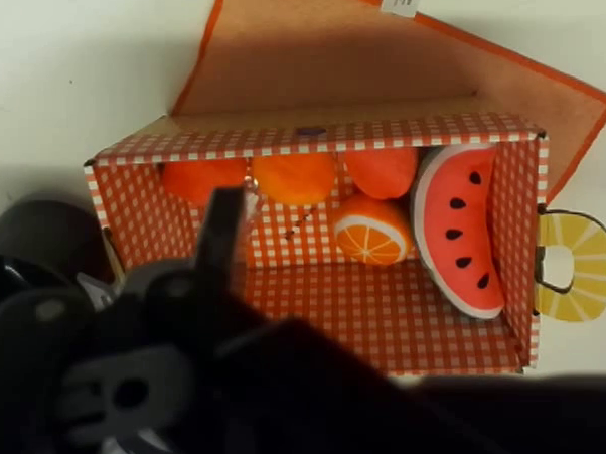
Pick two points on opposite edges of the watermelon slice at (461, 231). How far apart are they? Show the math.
True span ≈ 4.7 cm
Edge pixels: (415, 235), (488, 230)
Span in the image = √((488 - 415)² + (235 - 230)²) = 73 px
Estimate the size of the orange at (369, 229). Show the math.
True span ≈ 5.7 cm
Edge pixels: (331, 217), (411, 243)
Span in the image = √((411 - 331)² + (243 - 217)²) = 84 px
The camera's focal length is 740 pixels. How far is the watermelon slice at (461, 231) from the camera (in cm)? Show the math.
Distance from the camera = focal length · true span / span in the image = 740 · 4.7 / 73 = 47.6 cm
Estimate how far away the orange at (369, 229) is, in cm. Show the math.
Distance from the camera = focal length · true span / span in the image = 740 · 5.7 / 84 = 50.2 cm
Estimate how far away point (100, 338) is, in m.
0.111
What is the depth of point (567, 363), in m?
0.627
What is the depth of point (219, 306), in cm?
11.1
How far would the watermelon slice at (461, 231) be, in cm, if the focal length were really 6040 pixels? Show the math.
Distance from the camera = focal length · true span / span in the image = 6040 · 4.7 / 73 = 388.9 cm
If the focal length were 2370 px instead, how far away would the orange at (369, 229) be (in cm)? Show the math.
Distance from the camera = focal length · true span / span in the image = 2370 · 5.7 / 84 = 160.8 cm
